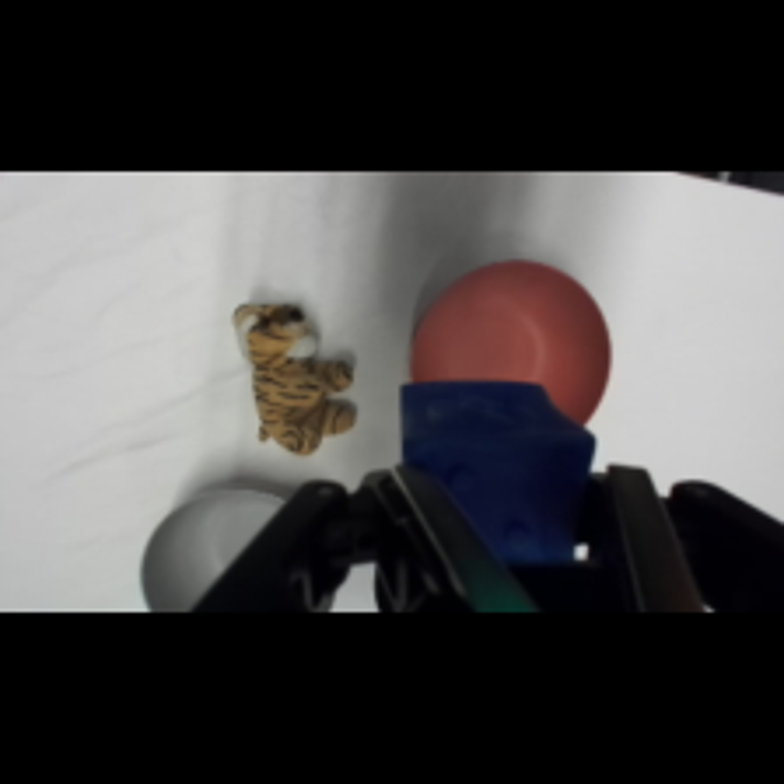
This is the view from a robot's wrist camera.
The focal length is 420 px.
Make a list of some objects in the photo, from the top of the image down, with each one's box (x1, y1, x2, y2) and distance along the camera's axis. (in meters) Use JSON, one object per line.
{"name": "red bowl", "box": [413, 262, 612, 424], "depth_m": 0.412}
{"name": "tiger plush toy", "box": [234, 304, 357, 455], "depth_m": 0.350}
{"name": "gray bowl", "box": [144, 490, 284, 612], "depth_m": 0.427}

